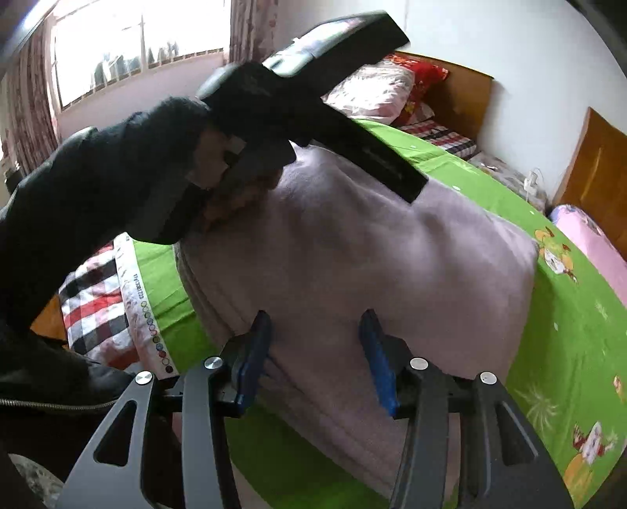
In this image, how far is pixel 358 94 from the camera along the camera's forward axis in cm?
101.6

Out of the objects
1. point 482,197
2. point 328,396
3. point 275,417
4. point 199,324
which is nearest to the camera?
point 328,396

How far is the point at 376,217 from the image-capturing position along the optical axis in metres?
0.170

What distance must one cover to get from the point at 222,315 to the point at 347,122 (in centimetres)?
11.7

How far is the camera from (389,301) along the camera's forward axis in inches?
4.78

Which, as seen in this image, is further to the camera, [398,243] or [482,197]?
[482,197]

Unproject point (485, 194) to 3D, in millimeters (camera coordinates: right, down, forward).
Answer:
(282, -103, 311)

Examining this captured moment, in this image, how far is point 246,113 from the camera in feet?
0.306

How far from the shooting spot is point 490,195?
314 mm

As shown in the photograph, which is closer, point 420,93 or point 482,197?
point 482,197

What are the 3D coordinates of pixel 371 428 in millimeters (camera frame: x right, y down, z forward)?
(23, 67, 75)

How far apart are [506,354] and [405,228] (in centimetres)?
11.2

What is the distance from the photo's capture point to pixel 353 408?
0.268 feet

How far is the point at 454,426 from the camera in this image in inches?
2.92

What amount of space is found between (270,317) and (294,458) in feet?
0.278

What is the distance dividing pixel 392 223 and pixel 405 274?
0.156ft

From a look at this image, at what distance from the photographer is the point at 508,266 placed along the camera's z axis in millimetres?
134
